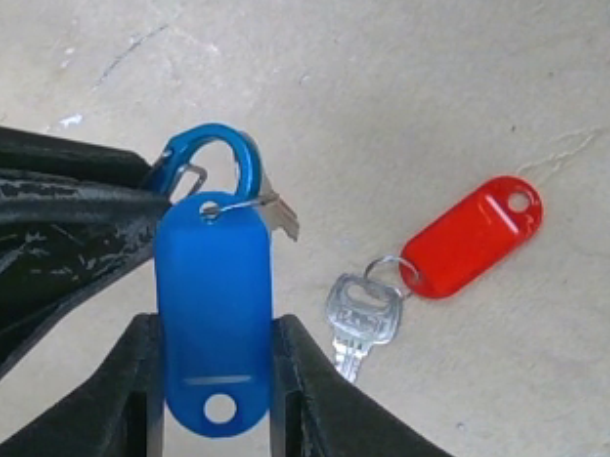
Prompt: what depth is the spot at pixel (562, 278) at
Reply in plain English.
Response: Depth: 24.7 cm.

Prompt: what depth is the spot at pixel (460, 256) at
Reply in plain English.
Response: Depth: 24.7 cm.

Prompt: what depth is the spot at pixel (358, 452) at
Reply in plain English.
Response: Depth: 8.2 cm.

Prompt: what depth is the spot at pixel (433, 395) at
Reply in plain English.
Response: Depth: 25.6 cm.

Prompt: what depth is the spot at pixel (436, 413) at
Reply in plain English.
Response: Depth: 25.7 cm.

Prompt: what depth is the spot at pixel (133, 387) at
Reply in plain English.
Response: Depth: 10.1 cm.

